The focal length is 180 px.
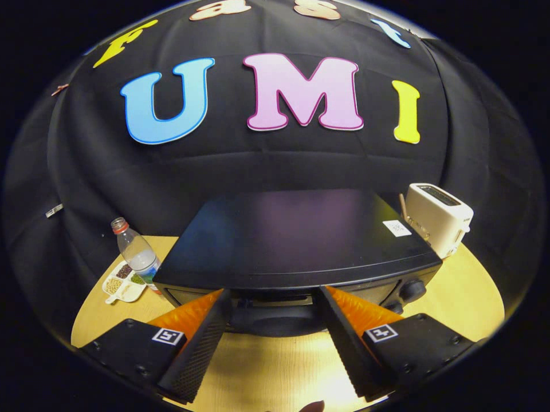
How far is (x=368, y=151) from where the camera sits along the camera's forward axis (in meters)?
0.555

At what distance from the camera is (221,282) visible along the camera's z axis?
140mm

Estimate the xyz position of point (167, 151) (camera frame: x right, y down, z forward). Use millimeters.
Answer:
(-351, -204, 504)

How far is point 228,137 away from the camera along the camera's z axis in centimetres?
50.6

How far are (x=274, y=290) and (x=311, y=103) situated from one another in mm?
555

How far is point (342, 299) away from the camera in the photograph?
4.35 inches

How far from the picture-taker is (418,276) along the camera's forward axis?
0.133 m

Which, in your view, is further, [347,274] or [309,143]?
[309,143]

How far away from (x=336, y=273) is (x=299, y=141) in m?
0.483

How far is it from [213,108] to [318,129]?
329mm

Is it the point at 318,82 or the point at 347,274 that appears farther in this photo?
the point at 318,82

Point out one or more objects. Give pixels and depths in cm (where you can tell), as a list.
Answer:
- black toaster oven [294, 241]: 19.0 cm
- door handle [276, 319]

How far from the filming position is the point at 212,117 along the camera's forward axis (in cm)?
46.8

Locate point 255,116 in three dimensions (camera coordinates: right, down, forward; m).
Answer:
(-0.059, -0.302, 0.480)

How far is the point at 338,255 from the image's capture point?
164 mm

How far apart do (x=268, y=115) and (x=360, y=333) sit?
0.568m

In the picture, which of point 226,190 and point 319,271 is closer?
point 319,271

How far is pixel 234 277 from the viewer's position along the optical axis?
5.75 inches
